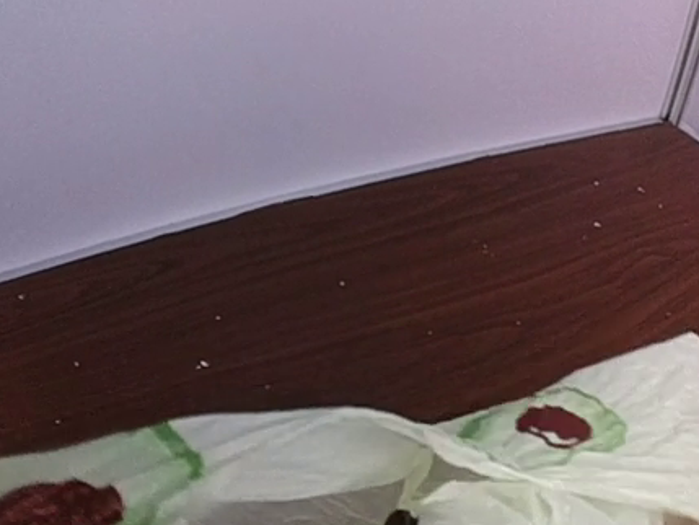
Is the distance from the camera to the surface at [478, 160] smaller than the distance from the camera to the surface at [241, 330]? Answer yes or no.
no
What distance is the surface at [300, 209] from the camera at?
roughly 55.9 cm
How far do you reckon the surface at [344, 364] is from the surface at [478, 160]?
roughly 33.5 cm
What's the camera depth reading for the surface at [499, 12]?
roughly 55.2 cm
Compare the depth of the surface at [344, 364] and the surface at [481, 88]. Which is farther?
the surface at [481, 88]
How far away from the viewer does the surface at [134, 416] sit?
roughly 37.4 cm
